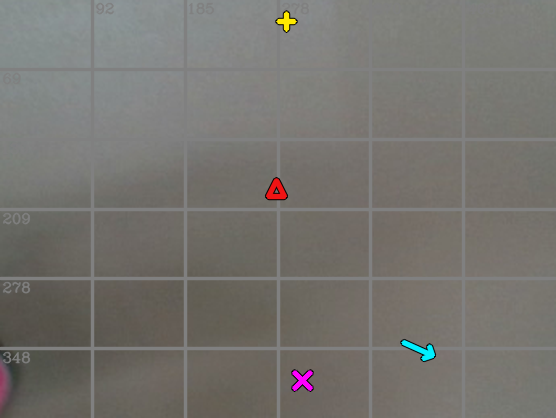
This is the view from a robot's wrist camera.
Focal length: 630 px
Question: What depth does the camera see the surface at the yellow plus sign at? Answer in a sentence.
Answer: In this image, the depth of the surface at the yellow plus sign is roughly 50.1 centimetres.

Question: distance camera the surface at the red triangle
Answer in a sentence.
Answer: Along the camera's viewing axis, the surface at the red triangle is 52.8 centimetres out.

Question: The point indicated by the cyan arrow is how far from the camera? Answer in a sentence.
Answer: The range from the camera to the point indicated by the cyan arrow is 60.4 centimetres.

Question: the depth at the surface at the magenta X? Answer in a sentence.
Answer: In camera coordinates, the surface at the magenta X has a depth of 57.4 centimetres.

